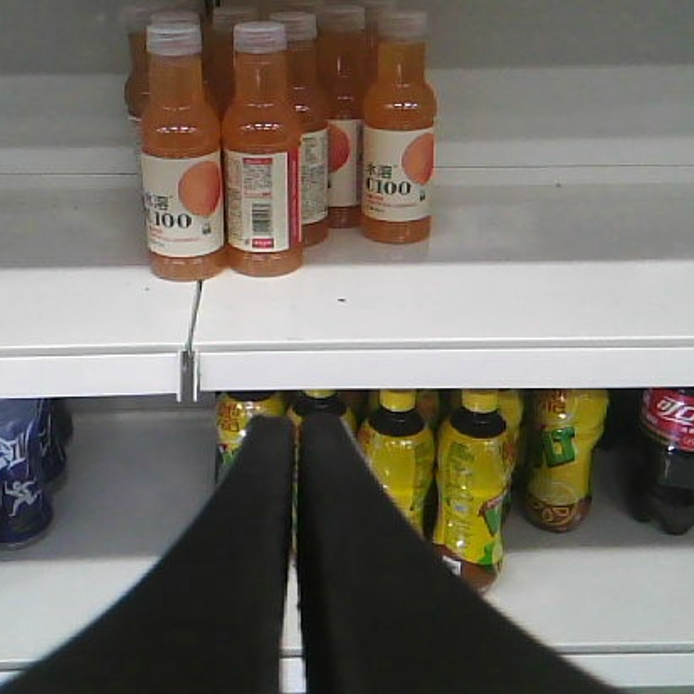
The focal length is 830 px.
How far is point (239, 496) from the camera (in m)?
0.092
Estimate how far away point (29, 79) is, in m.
0.835
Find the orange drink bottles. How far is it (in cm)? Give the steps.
Pixel: (264, 145)
Edge pixels: (262, 21), (262, 276)
Apparent size = 276 - 21 = 255 px
Physical size ≈ 19.9 cm
Distance = focal length · physical size / apparent size = 830 · 19.9 / 255 = 64.8 cm
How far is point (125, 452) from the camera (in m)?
0.948
